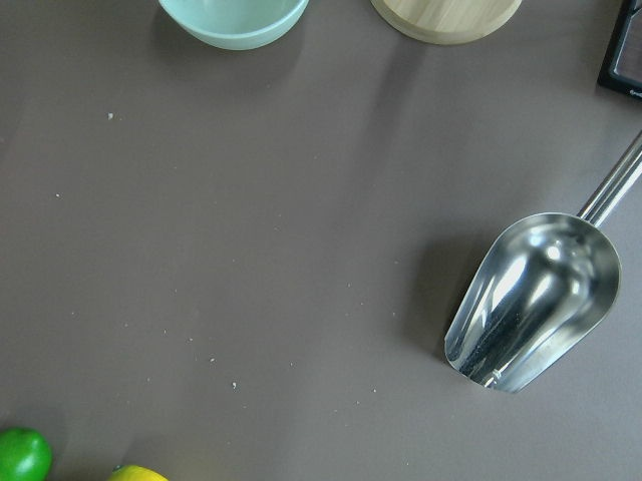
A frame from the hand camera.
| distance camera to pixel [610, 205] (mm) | 350 |
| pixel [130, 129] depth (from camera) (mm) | 405 |
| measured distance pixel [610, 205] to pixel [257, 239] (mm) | 277 |
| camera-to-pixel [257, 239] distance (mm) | 391 |
